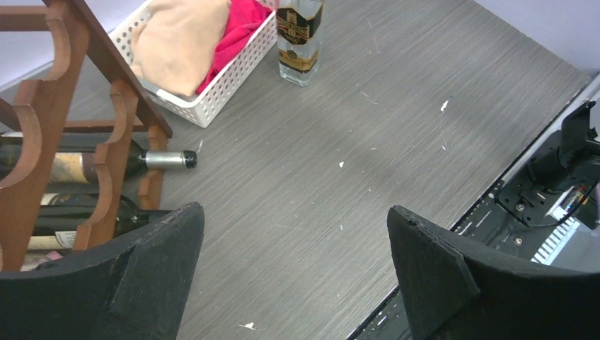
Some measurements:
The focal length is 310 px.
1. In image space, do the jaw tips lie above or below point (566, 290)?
In the photo, the jaw tips are above point (566, 290).
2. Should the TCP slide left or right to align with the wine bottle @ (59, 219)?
Pretty sure it's left.
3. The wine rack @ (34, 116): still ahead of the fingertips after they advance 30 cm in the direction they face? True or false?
False.
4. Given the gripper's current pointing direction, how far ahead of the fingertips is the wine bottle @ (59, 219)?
That'd be 4.7 in.
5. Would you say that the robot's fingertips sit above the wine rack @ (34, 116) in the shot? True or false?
False.
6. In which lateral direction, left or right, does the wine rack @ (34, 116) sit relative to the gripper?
Left!
